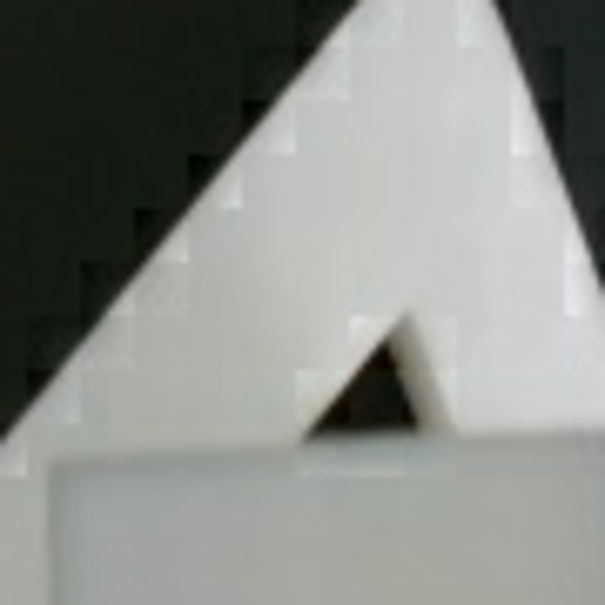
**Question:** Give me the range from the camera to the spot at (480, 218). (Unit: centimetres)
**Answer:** 13.0 centimetres

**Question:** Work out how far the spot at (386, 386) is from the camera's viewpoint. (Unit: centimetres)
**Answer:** 15.8 centimetres

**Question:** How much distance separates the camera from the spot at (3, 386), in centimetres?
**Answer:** 15.2 centimetres

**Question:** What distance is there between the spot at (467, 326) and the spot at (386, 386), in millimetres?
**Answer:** 29 millimetres

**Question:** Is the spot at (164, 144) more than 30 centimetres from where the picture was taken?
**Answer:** no

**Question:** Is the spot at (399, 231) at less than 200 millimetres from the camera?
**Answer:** yes

